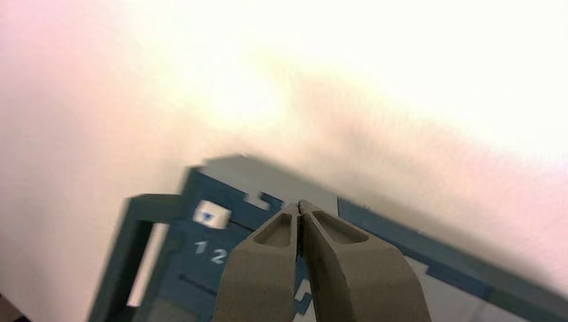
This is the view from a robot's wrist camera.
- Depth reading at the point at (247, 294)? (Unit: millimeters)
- ~70 mm
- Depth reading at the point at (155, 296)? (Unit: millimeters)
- ~229 mm
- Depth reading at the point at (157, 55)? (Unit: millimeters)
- ~320 mm
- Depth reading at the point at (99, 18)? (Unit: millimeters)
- ~331 mm
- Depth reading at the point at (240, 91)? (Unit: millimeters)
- ~305 mm
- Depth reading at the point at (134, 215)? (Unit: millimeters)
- ~231 mm
